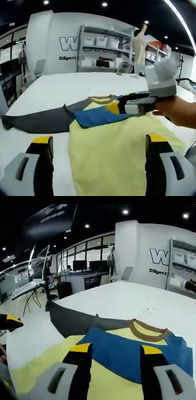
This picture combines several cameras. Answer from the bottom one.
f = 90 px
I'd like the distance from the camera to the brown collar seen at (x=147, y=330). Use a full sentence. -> The camera is separated from the brown collar seen at (x=147, y=330) by 22.0 centimeters.
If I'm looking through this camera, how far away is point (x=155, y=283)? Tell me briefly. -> The image puts point (x=155, y=283) at a depth of 201.7 centimeters.
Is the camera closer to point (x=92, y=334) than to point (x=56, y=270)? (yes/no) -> Yes.
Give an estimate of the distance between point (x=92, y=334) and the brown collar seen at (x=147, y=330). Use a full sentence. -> The brown collar seen at (x=147, y=330) lies at a distance from point (x=92, y=334) of about 16.6 centimeters.
